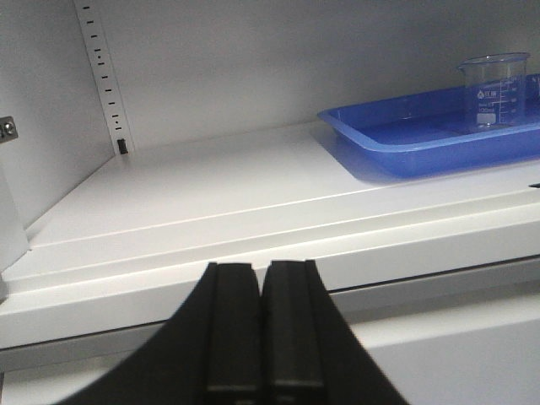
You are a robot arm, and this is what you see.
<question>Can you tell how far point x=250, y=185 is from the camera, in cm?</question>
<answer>39.7 cm</answer>
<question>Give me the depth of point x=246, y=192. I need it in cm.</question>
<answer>37.6 cm</answer>
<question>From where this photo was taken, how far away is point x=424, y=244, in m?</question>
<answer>0.256 m</answer>
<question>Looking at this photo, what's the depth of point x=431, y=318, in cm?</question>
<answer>27.4 cm</answer>
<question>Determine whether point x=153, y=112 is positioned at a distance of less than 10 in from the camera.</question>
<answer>no</answer>
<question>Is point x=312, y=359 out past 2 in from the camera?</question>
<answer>yes</answer>
